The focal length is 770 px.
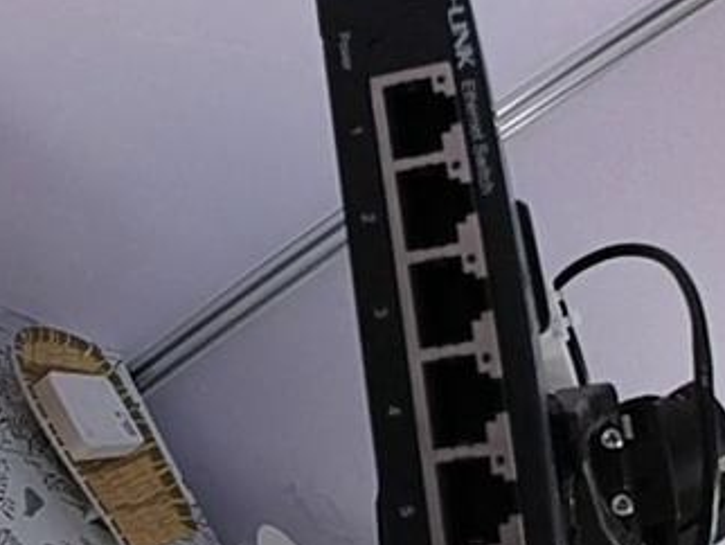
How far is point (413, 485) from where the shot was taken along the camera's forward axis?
0.343ft

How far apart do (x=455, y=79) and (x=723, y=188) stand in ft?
2.55

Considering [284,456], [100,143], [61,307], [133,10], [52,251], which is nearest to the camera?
[133,10]

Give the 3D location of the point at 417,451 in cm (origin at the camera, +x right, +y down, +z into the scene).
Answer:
(0.8, 2.5, 10.5)

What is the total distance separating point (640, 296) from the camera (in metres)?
0.77

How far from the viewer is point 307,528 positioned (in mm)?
783

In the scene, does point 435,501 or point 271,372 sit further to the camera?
point 271,372

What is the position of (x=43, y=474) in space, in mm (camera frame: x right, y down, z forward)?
(-241, 149, 530)

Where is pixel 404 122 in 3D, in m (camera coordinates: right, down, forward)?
(0.007, -0.024, 0.120)

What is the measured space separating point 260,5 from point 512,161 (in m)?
0.41

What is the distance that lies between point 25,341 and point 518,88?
581 millimetres

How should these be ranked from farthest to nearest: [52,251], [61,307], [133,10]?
[61,307]
[52,251]
[133,10]

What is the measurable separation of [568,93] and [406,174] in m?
0.81

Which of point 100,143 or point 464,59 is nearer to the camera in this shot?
point 464,59

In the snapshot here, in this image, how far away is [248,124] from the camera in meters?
0.64

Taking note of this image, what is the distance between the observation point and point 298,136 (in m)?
0.69

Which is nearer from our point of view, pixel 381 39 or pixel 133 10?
pixel 381 39

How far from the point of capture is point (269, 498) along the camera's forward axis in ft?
2.63

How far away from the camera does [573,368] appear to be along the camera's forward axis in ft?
0.91

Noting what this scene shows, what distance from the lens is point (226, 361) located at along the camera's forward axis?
34.00 inches

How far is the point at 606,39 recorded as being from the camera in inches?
33.11

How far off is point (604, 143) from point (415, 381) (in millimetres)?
793

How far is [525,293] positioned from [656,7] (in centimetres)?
86.1
